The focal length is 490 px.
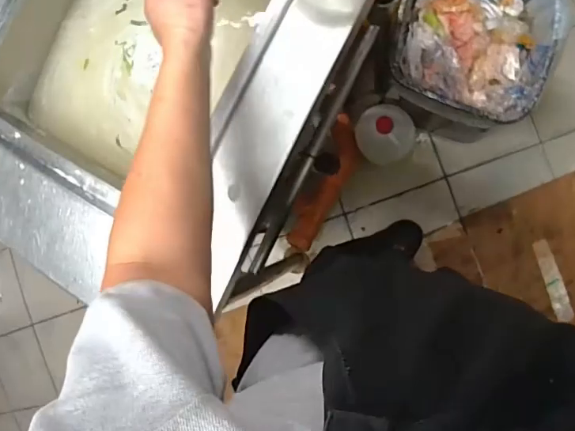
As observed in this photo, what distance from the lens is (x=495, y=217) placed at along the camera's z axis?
1264 mm

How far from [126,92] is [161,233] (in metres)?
0.464

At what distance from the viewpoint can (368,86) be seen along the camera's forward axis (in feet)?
4.298

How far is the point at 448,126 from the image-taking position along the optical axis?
1.284 m

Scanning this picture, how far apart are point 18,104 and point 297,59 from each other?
1.759ft

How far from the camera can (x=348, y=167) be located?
1270mm

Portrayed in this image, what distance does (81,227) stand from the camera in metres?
0.589

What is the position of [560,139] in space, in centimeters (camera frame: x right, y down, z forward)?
(78.2, -22.2, 123.4)

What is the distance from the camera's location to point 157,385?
0.669 feet

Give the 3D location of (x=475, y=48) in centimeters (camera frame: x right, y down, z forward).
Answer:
(36.9, -33.4, 88.0)

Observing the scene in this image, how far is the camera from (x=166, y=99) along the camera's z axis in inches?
16.33

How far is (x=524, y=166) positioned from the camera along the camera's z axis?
1.242 m

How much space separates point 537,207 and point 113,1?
1.161 metres

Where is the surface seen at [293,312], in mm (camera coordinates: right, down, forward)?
(4, 65, 326)

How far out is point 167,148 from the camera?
0.391 meters
